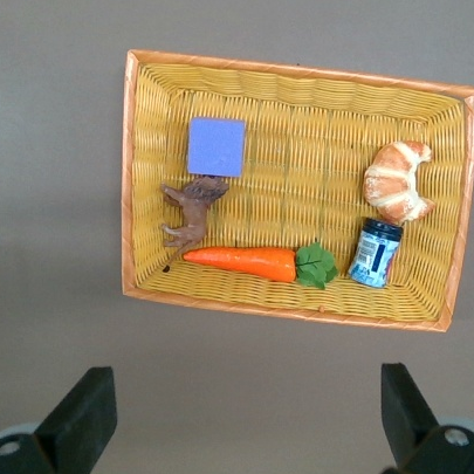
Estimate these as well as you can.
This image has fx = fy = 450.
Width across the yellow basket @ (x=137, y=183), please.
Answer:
I'd say 28cm.
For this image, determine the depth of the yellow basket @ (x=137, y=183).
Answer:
The yellow basket @ (x=137, y=183) sits about 52cm away.
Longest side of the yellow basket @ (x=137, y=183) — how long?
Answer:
39cm end to end.
